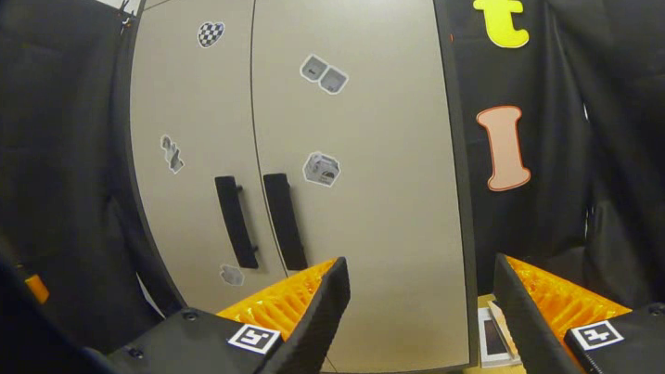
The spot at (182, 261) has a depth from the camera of 52.9cm.
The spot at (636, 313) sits 5.1cm from the camera.
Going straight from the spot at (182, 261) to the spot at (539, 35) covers 135.8cm.
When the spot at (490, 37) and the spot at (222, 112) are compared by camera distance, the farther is the spot at (490, 37).
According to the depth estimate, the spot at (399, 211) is 37.3cm from the camera.
